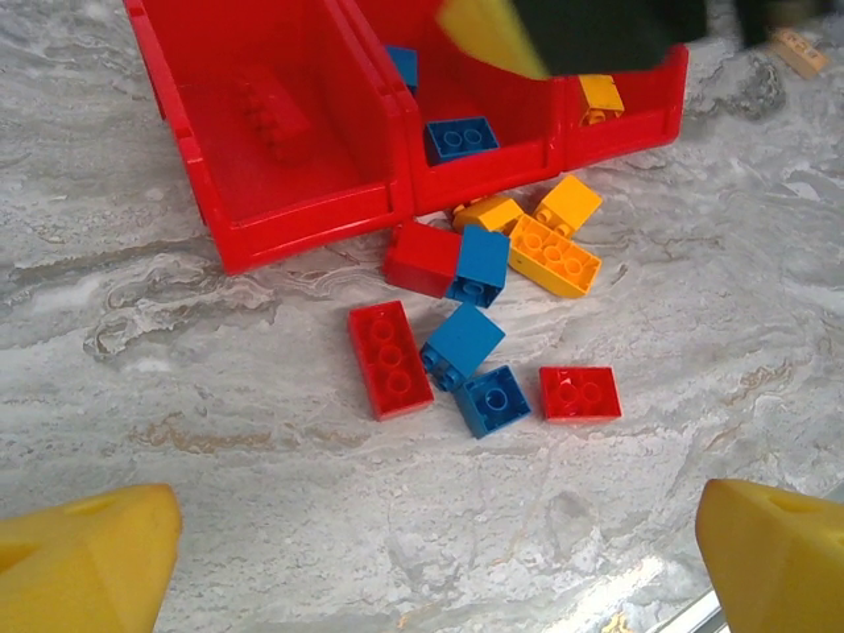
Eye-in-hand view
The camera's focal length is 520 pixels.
Input: Does the distance from the fingertips to the red lego located at (379,329), in a straight line, come to more than 11 inches?
Output: Nope
Input: Keeping the orange-yellow brick located at (543,256) where it is, which way must the red lego located at (379,329) be moved to reach it, right or left?
Output: Right
Input: Looking through the camera, how would the blue lego located at (462,343) have to move, left/right, up/down and forward/back, to end up at the red lego located at (379,329)? A rough figure will do.
Output: Left: 2 inches; up: 0 inches; forward: 0 inches
